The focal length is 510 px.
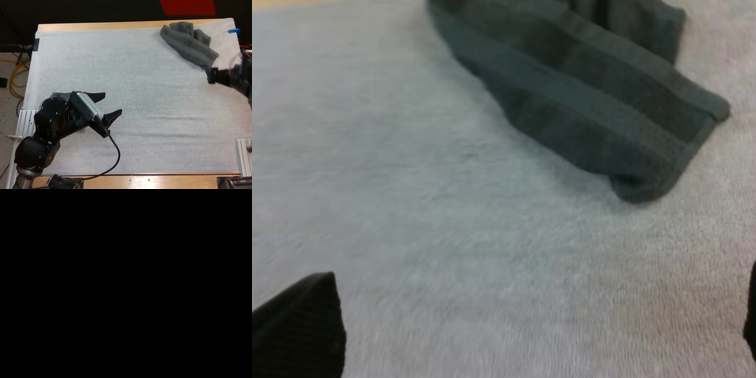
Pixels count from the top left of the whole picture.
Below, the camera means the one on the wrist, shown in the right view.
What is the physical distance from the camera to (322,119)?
443 millimetres

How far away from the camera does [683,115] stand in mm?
359

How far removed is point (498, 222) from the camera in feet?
1.202

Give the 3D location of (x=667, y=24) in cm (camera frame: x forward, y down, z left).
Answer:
(38.1, -12.2, -12.1)

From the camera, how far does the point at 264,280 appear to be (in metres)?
0.388

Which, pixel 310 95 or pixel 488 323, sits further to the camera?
pixel 310 95

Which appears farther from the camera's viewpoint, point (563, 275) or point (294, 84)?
point (294, 84)

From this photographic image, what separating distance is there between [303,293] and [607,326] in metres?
0.261

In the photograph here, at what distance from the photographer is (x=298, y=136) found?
1.447 ft

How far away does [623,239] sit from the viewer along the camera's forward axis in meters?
0.341

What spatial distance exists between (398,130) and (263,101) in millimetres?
140

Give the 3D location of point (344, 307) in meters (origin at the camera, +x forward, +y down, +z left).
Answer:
(0.364, 0.083, 0.112)

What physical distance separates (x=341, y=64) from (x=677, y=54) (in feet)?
0.938

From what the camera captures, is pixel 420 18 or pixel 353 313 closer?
pixel 353 313

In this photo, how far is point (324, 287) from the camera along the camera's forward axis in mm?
93

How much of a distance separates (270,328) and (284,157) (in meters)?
0.390

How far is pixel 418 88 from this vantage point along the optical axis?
0.435 meters
